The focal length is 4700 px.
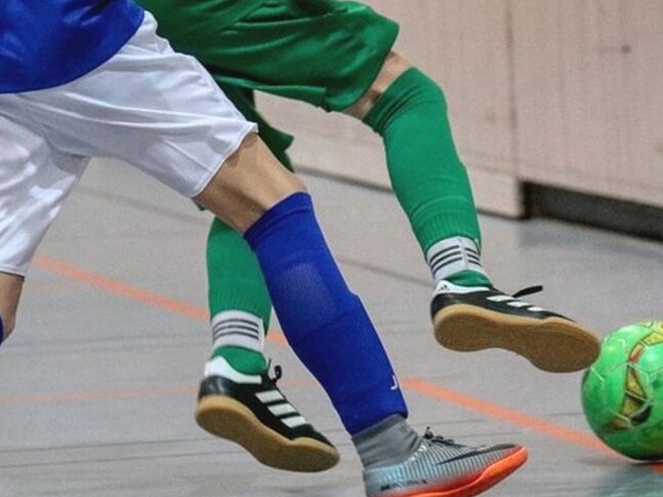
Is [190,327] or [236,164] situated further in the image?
[190,327]

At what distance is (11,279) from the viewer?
820 centimetres

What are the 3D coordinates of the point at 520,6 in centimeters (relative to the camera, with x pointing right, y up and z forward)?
(69, 89, 1728)

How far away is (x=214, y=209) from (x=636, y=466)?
1.59 m

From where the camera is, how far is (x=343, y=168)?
66.7 feet

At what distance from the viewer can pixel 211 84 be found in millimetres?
8182

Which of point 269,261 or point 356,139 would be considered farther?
point 356,139

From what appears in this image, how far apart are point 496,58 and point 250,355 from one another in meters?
8.29

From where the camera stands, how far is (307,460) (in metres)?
9.37

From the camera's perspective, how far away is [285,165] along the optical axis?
31.7 feet

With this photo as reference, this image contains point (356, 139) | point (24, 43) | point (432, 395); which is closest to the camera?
point (24, 43)

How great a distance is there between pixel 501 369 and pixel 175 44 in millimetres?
2503

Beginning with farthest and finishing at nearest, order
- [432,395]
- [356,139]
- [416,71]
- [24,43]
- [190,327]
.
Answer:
[356,139] > [190,327] > [432,395] > [416,71] > [24,43]

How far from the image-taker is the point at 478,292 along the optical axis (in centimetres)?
892

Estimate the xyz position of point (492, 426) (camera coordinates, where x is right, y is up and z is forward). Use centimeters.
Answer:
(36, -39, 1038)

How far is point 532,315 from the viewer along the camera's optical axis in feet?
28.7

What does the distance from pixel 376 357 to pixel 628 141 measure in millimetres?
7885

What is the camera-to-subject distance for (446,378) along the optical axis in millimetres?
11582

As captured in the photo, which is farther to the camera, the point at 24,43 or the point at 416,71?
the point at 416,71

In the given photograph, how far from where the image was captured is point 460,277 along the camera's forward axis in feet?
29.6

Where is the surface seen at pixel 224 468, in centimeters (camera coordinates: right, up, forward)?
(-22, -46, 982)

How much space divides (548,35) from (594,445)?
7.11 m

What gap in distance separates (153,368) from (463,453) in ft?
12.5
